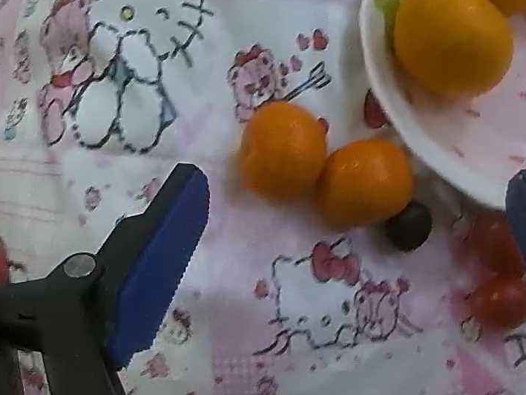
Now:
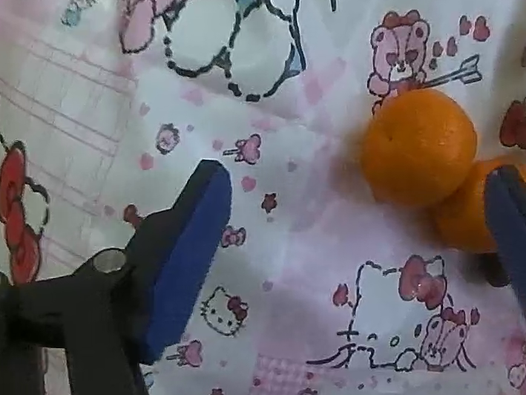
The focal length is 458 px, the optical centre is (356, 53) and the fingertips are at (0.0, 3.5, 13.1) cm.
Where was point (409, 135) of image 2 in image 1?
[264, 145]
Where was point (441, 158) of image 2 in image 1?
[296, 156]
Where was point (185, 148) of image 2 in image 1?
[106, 202]
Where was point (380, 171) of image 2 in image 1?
[257, 180]
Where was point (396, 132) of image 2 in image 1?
[252, 145]
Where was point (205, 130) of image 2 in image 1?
[118, 184]
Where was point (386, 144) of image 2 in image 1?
[247, 157]
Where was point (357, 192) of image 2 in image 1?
[250, 201]
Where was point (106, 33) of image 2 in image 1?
[35, 135]
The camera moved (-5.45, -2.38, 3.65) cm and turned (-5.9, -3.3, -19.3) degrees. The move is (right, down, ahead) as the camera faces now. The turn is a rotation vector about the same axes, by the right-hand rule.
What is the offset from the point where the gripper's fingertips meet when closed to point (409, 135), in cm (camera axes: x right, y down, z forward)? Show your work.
Match in image 1: (264, 145)
Lens distortion: small
Without the rotation = (264, 145) rotated by (5.9, 3.3, 19.3) degrees = (275, 67)
Parallax in x = 275 − 409 = -134 px
Pixels from centre = 275 − 356 = -81 px
Depth = (focal length × move right − pixels from centre × move ahead) ÷ parallax = (458 × (-5.45) − (-81) × 3.65) ÷ (-134) = (-2496.1 − (-295.65)) ÷ (-134) = -2200.45 ÷ (-134) = 16.4 cm
Right of the camera = (x − centre x) × depth ÷ focal length = (409 − 356) × 16.4 ÷ 458 = 1.9 cm
Down from the camera = (y − centre y) × depth ÷ focal length = (135 − 53) × 16.4 ÷ 458 = 2.9 cm
Offset = (right, down, depth) − fingertips = (1.9, 2.9, 16.4) − (0.0, 3.5, 13.1) = (1.9, -0.6, 3.3) cm
Between the fingers? no
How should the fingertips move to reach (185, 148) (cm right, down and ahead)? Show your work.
Match in image 1: (106, 202)
Lens distortion: noticeable, but triangulation still works here
Without the rotation = (106, 202) rotated by (5.9, 3.3, 19.3) degrees = (117, 67)
Parallax in y = 67 − 148 = -81 px
Pixels from centre = 67 − 53 = 14 px
Depth = (focal length × move down − pixels from centre × move ahead) ÷ parallax = (458 × (-2.38) − 14 × 3.65) ÷ (-81) = (-1090.04 − 51.1) ÷ (-81) = -1141.14 ÷ (-81) = 14.1 cm
Right of the camera ≈ -5.6 cm
Down from the camera ≈ 3.1 cm
Offset = (right, down, depth) − fingertips = (-5.6, 3.1, 14.1) − (0.0, 3.5, 13.1) = (-5.6, -0.4, 1.0) cm
Between the fingers? no
